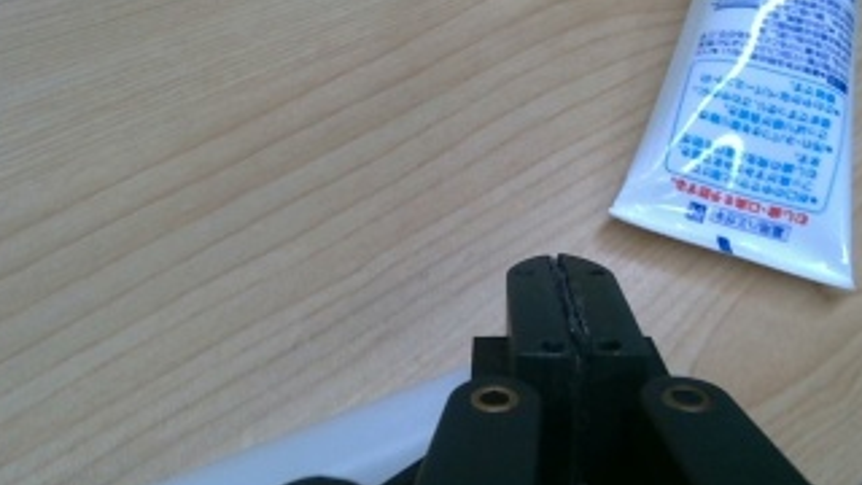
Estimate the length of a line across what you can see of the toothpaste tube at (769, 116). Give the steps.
Real size ≈ 4.9 cm
Endpoints: (652, 115), (848, 118)
Size in pixels = √((848 − 652)² + (118 − 115)²) = 196 px
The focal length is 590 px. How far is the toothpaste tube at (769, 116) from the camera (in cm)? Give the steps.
Depth = focal length × real size ÷ size in pixels = 590 × 4.9 ÷ 196 = 14.8 cm
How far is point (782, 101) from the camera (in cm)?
14.8
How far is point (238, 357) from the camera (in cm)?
13.5
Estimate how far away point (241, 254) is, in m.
0.14
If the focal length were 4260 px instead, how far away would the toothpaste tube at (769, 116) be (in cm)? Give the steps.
Depth = focal length × real size ÷ size in pixels = 4260 × 4.9 ÷ 196 = 106.5 cm
